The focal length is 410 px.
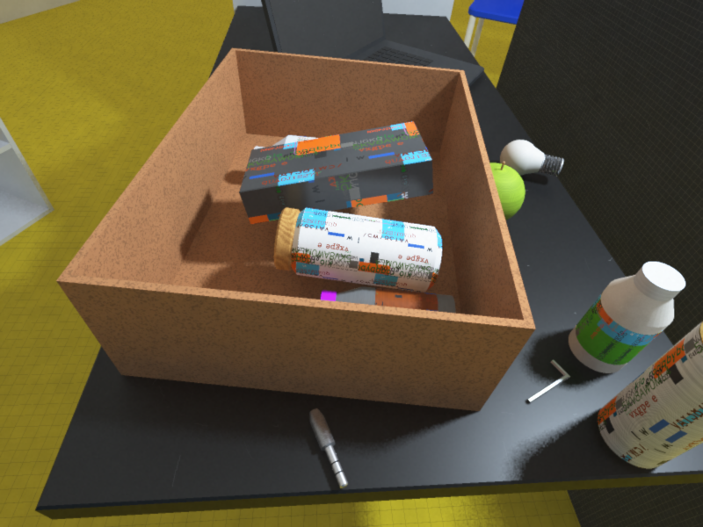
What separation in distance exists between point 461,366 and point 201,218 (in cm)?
33.0

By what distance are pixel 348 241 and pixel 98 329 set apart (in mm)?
197

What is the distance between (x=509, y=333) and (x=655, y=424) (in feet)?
0.42

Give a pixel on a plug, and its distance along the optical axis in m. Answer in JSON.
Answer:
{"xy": [327, 443], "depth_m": 0.306}

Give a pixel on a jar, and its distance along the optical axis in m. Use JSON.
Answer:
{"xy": [358, 249], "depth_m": 0.348}

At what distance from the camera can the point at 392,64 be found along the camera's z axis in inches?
20.87

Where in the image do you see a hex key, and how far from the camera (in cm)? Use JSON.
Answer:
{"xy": [552, 385], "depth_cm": 36.1}

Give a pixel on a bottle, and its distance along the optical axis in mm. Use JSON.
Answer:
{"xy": [626, 317], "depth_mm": 329}

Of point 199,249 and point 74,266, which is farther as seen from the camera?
point 199,249

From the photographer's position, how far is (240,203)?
503mm

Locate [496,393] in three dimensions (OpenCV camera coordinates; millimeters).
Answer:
(125, 112, 355)

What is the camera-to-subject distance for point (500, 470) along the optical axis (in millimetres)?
313

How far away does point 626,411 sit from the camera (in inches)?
12.02

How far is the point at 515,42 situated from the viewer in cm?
113.2

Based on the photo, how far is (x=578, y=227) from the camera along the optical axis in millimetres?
518

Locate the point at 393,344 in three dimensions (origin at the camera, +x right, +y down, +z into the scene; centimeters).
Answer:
(2.8, 5.5, 28.1)

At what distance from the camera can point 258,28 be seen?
3.053 feet

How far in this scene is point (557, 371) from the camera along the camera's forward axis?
375 mm

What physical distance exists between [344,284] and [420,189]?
4.82 inches

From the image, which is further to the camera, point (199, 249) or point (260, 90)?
point (260, 90)

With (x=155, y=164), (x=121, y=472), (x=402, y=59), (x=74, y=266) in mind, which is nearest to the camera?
(x=74, y=266)
